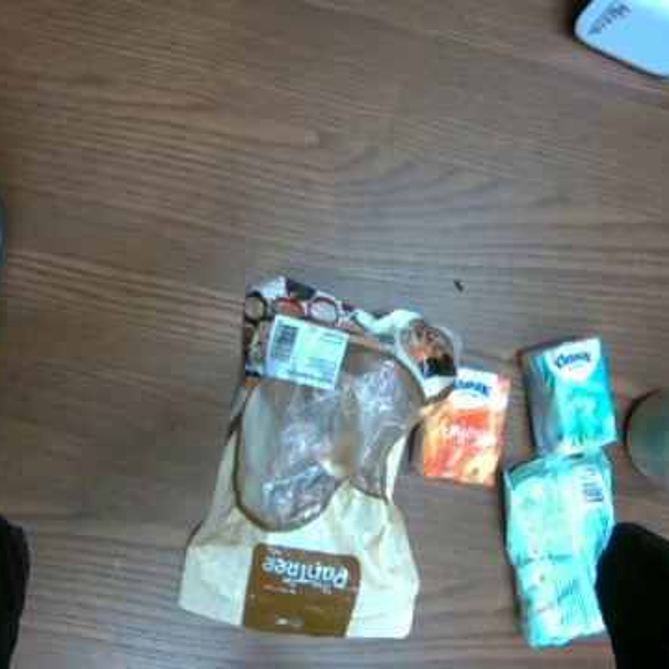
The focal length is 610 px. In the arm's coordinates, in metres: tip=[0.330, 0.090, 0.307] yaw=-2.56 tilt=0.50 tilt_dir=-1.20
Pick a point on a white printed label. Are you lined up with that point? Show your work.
White printed label: at (307, 346)
Going straight down, the gripper lands at: (253, 405)
Gap right in the image ≈ 0.033 m
Gap up in the image ≈ 0.038 m
Image right, in the arm's axes = (cos(yaw), sin(yaw)) = (cos(-2.56), sin(-2.56)) = (-0.836, -0.549)
Image up, in the arm's axes = (-sin(yaw), cos(yaw)) = (0.549, -0.836)
Move = gap right × image right + gap up × image up = 0.033 × (-0.836, -0.549) + 0.038 × (0.549, -0.836) = (-0.007, -0.050) m
New position = tip + move = (0.330, 0.090) + (-0.007, -0.050) = (0.323, 0.040) m
Distance to move = √((-0.007)² + (-0.050)²) = 0.050 m
Lined up (within 0.02 m)? 0.050 ≥ 0.02, so no
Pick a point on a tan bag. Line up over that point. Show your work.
Tan bag: at (298, 560)
Going straight down, the gripper lands at: (253, 405)
Gap right in the image ≈ 0.028 m
Gap up in the image ≈ -0.095 m
Image right, in the arm's axes = (cos(yaw), sin(yaw)) = (cos(-2.56), sin(-2.56)) = (-0.836, -0.549)
Image up, in the arm's axes = (-sin(yaw), cos(yaw)) = (0.549, -0.836)
Move = gap right × image right + gap up × image up = 0.028 × (-0.836, -0.549) + (-0.095) × (0.549, -0.836) = (-0.076, 0.064) m
New position = tip + move = (0.330, 0.090) + (-0.076, 0.064) = (0.254, 0.154) m
Distance to move = √((-0.076)² + 0.064²) = 0.099 m
Already lined up (within 0.02 m)? 0.099 ≥ 0.02, so no
